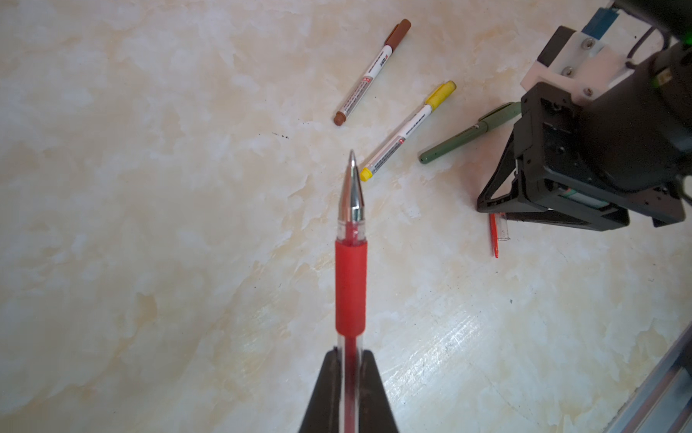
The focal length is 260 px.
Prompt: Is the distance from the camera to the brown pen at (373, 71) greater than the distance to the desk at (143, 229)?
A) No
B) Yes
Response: B

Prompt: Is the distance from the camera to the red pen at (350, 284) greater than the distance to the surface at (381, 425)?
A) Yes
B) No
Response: A

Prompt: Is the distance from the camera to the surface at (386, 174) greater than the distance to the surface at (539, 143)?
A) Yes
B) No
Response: A

